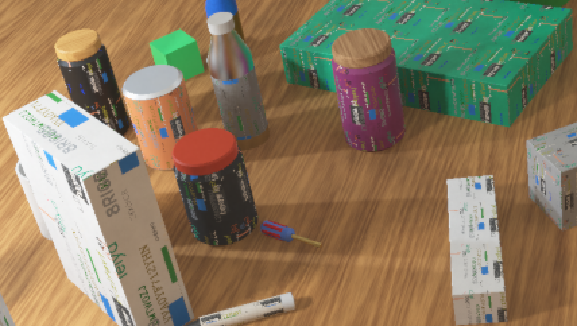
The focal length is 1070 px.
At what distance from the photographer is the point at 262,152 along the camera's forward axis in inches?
51.25

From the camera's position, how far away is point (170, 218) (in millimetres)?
1226

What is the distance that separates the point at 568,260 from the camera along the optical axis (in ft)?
3.45

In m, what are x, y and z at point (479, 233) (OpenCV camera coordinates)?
(0.186, 0.069, 1.047)

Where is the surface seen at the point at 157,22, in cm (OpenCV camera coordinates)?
(-20.0, -21.4, 164.0)

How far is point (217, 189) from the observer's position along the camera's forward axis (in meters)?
1.12

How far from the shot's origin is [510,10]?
1.35 metres

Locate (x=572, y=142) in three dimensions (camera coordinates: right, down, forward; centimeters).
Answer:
(28.4, -2.1, 108.2)

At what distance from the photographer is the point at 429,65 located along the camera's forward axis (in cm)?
128.4

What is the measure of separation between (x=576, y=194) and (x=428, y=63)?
0.953 ft

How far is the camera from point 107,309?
109.7 centimetres

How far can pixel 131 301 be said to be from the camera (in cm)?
101.9

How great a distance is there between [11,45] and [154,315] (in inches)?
30.26

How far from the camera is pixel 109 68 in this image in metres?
1.34
